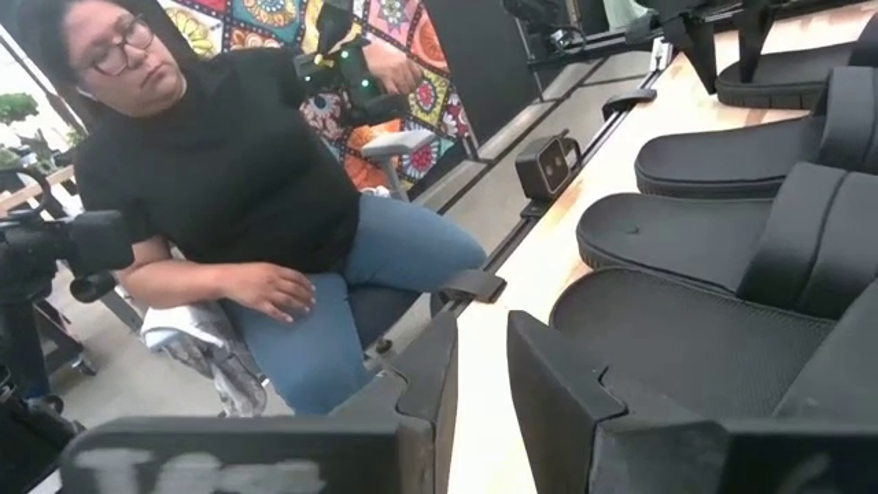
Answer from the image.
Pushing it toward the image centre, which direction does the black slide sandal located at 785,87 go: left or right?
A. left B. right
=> A
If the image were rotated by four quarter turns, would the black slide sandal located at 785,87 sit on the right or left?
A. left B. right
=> B
